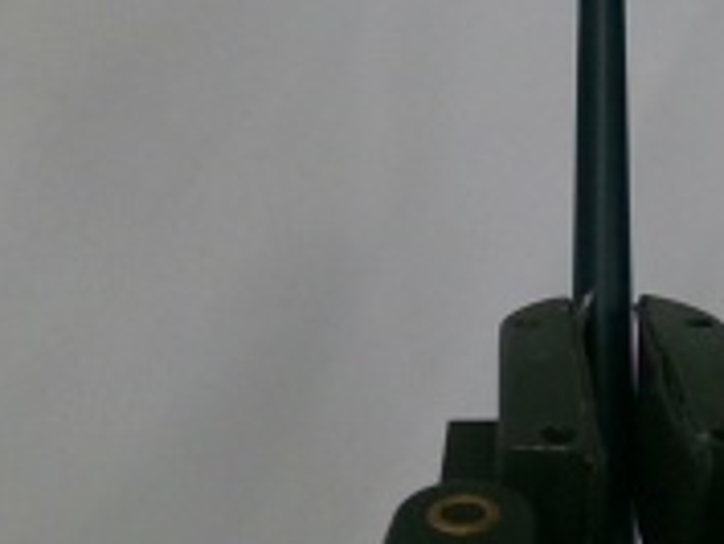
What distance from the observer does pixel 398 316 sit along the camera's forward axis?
176 millimetres

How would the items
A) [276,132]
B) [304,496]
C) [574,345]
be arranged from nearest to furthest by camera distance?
1. [574,345]
2. [304,496]
3. [276,132]

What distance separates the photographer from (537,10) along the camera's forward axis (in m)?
0.189

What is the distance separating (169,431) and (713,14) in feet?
0.460

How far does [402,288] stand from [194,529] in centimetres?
6.0

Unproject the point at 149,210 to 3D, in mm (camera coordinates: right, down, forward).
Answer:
(-42, -12, 191)

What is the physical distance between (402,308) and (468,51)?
57 mm

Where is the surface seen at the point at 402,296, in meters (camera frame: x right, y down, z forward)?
(0.009, 0.005, 0.177)

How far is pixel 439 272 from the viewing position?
17.7 cm

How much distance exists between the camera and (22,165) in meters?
0.199

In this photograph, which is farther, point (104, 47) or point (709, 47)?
point (104, 47)

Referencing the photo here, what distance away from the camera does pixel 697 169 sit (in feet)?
0.569

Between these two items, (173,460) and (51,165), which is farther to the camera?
(51,165)

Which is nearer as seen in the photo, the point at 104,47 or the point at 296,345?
the point at 296,345

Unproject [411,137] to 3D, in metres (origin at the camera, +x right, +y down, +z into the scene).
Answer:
(0.011, -0.028, 0.186)

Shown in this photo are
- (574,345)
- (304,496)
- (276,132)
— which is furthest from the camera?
(276,132)

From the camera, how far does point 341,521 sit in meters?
0.166

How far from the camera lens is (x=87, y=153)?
197mm

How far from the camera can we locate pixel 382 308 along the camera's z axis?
177mm

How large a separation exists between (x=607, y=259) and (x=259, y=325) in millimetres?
103

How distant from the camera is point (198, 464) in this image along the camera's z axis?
17.4 cm

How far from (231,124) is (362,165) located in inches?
1.15

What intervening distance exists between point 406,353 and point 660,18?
0.089 m
